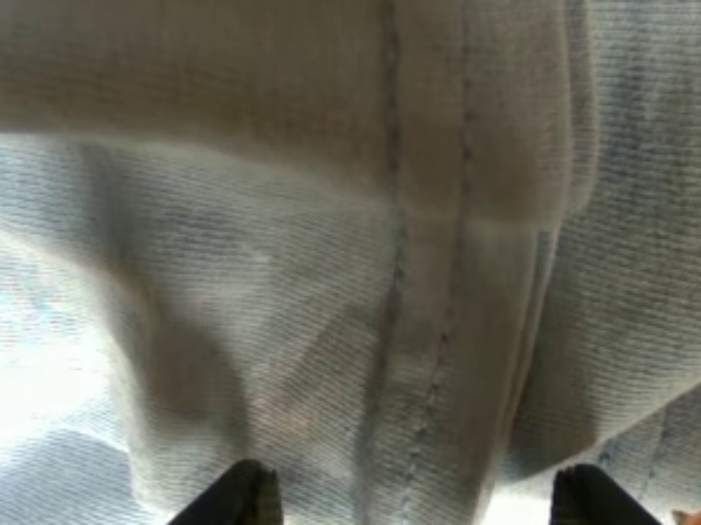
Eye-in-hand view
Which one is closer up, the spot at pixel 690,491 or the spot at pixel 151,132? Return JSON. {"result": "spot at pixel 151,132"}
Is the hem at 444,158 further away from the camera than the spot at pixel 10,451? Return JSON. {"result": false}
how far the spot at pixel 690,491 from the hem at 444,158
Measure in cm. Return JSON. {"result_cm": 6.1}
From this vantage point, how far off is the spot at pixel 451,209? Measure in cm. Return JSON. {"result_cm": 7.7}
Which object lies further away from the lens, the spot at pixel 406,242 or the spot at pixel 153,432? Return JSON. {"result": "spot at pixel 153,432"}
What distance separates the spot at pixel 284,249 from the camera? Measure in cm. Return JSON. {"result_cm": 8.8}
